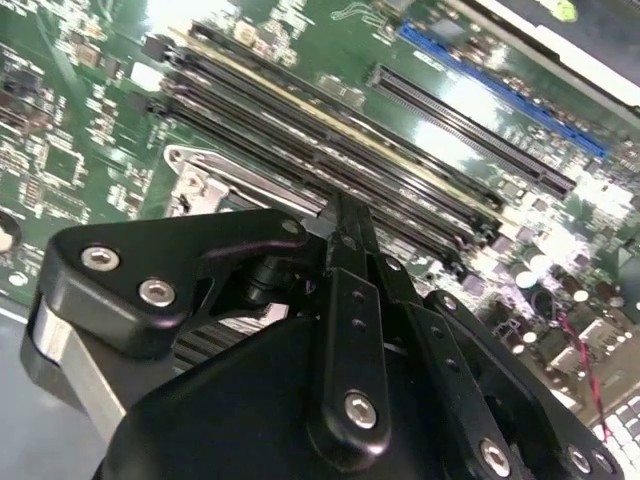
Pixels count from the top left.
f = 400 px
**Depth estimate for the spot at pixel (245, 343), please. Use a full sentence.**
The spot at pixel (245, 343) is at a depth of 7.5 centimeters.

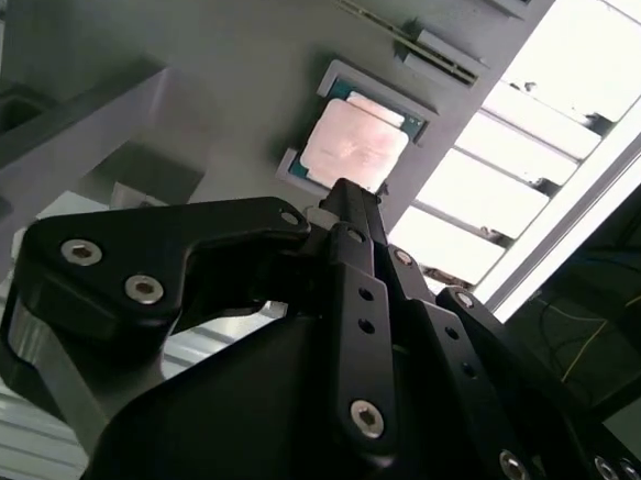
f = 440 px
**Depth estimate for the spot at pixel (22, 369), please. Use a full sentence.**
The spot at pixel (22, 369) is at a depth of 7.7 centimeters.

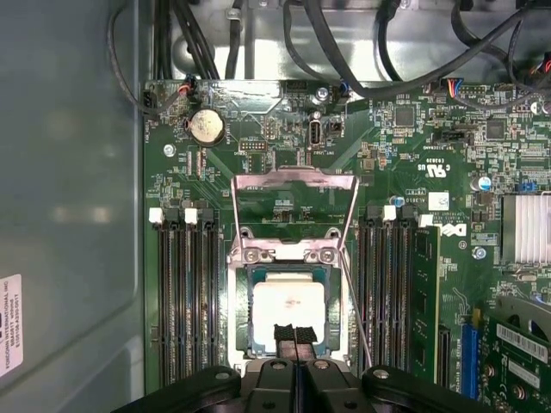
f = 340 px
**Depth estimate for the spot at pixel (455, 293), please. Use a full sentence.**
The spot at pixel (455, 293) is at a depth of 21.8 centimeters.

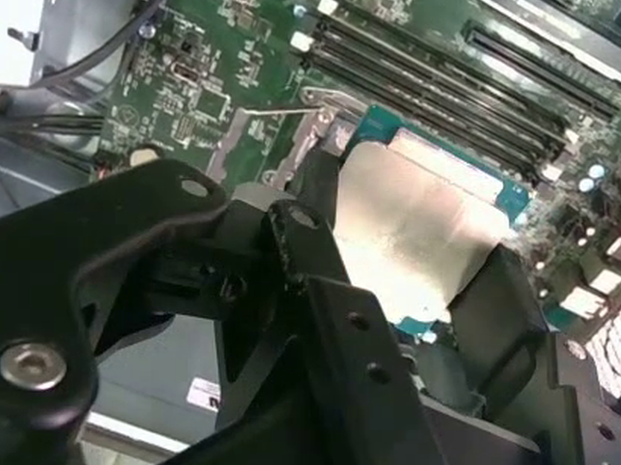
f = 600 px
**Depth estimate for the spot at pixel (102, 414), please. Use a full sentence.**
The spot at pixel (102, 414) is at a depth of 25.9 centimeters.

